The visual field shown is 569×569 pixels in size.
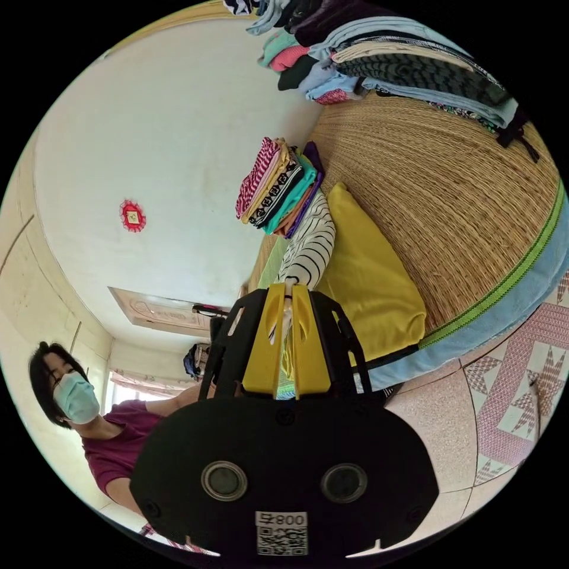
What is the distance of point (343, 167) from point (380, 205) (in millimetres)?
271

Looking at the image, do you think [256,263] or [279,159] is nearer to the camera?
[279,159]

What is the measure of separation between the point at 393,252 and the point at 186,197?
1.340 m

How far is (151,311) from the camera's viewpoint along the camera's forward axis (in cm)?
215.3

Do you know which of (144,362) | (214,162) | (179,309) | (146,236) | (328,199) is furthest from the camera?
(144,362)

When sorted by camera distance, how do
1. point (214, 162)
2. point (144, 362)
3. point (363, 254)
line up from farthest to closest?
point (144, 362)
point (214, 162)
point (363, 254)

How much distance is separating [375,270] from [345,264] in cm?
7.9

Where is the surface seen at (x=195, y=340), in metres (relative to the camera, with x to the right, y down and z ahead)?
(-1.806, 1.007, 2.902)

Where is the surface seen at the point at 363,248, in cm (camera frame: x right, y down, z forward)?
(15.1, -8.0, 30.9)

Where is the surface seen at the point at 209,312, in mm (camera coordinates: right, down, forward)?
(-1036, 306, 2074)

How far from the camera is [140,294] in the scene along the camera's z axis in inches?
69.03

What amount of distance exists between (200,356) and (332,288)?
10.680 feet

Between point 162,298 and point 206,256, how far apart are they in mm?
1093

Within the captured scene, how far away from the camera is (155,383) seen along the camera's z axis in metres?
2.688

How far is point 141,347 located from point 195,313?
2.490 meters

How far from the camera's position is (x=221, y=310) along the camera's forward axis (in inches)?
85.29

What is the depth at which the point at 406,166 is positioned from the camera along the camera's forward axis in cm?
24.3

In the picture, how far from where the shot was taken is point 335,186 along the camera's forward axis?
17.74 inches

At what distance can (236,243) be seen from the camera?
138.5cm

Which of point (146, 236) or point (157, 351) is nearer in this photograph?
point (146, 236)

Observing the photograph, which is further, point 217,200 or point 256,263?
point 256,263

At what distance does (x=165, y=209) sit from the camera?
102.5 cm

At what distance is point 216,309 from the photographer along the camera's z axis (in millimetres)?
2127
